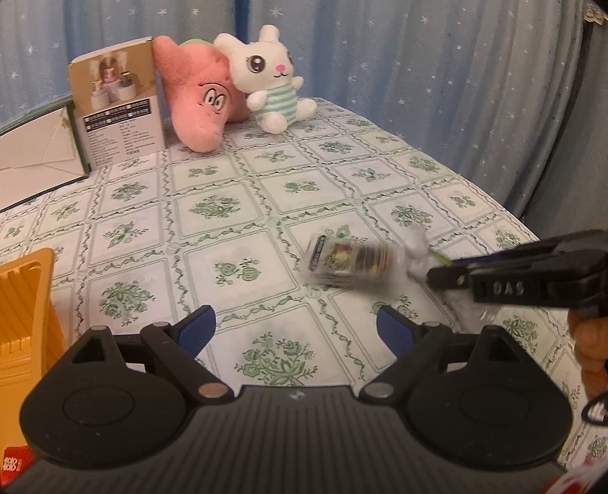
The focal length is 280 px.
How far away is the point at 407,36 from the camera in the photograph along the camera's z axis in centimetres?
58.6

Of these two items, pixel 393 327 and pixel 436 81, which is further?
pixel 436 81

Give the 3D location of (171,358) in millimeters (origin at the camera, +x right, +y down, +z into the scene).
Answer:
(-36, 34, 71)

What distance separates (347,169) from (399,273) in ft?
0.607

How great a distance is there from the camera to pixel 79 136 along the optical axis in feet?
1.021

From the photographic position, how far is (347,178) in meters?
0.347

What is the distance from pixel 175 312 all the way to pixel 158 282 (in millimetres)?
36

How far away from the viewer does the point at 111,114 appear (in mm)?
324

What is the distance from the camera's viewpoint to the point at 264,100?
1.307 ft

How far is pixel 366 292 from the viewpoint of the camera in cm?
22.6

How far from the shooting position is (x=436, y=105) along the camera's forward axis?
737 millimetres

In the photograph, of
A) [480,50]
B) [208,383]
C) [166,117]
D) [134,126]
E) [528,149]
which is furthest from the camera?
[528,149]

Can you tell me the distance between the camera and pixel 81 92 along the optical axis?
0.906ft

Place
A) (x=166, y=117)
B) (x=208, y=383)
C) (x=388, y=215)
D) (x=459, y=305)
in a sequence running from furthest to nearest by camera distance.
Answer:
1. (x=166, y=117)
2. (x=388, y=215)
3. (x=459, y=305)
4. (x=208, y=383)

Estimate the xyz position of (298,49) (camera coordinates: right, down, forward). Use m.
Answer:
(0.002, -0.435, 0.543)

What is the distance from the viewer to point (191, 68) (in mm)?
359

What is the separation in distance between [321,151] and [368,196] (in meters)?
0.119

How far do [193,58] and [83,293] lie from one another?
367 mm

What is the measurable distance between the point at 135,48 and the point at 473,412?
1.536 feet

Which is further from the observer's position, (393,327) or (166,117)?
(166,117)

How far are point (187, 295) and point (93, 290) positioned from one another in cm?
9.5

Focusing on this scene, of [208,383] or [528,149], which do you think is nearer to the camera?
[208,383]

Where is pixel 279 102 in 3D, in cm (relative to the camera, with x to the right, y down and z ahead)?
(-2.8, -21.8, 41.0)
